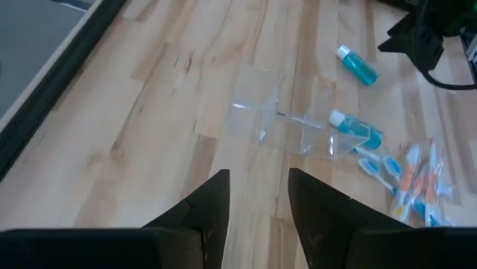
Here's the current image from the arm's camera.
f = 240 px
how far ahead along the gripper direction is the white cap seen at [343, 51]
38.8 centimeters forward.
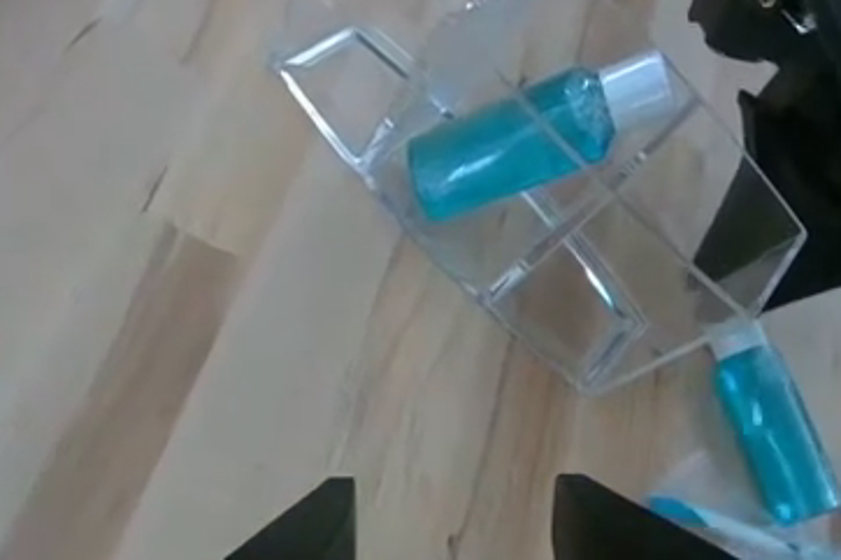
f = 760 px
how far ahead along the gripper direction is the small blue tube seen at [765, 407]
18.8 centimeters forward.
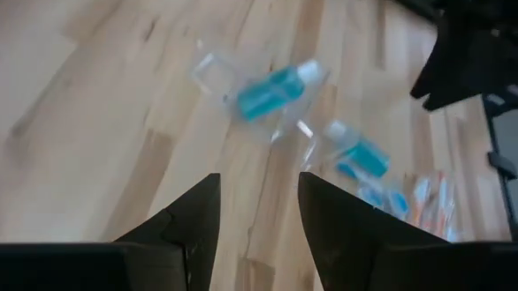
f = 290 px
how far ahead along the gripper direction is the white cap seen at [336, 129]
26.0 centimeters forward.
